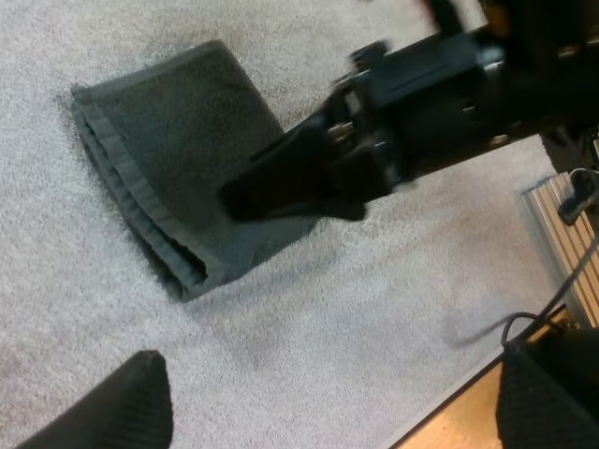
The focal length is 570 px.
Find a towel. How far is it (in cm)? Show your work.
Location: (179, 140)
Edges: (143, 69), (255, 265)
Apparent size = √((255 − 143)² + (265 − 69)²) = 226 px
Physical size ≈ 15.5 cm
Depth = focal length × physical size ÷ apparent size = 570 × 15.5 ÷ 226 = 39.1 cm
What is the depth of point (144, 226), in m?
0.366
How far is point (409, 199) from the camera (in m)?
0.519
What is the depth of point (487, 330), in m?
0.530
